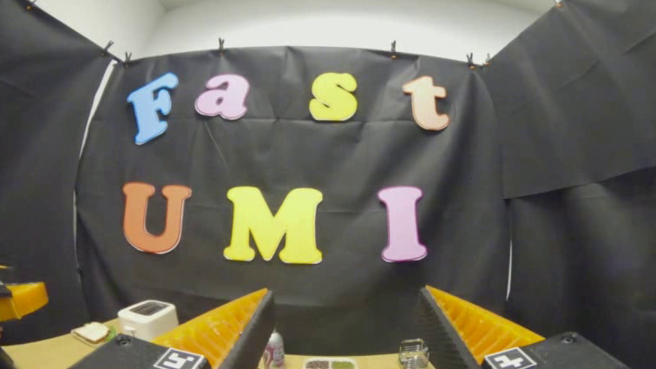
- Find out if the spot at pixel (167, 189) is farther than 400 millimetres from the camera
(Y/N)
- Y
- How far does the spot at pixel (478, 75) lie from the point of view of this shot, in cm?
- Around 114.5 centimetres.
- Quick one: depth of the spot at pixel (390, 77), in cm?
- Its depth is about 118.3 centimetres.
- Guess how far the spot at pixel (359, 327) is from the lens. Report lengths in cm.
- Estimated at 88.6 centimetres.
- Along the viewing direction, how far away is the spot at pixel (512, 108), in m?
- The depth is 0.923 metres.
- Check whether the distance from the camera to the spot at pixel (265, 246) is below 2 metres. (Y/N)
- Y
